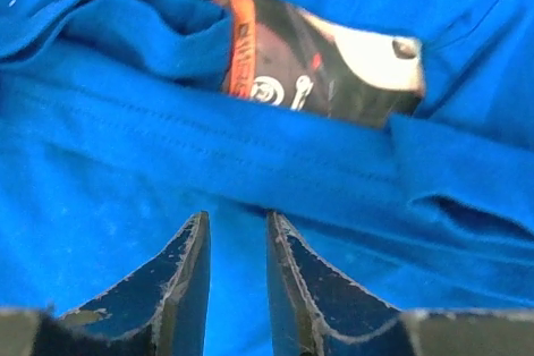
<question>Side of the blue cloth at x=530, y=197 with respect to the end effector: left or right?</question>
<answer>right</answer>
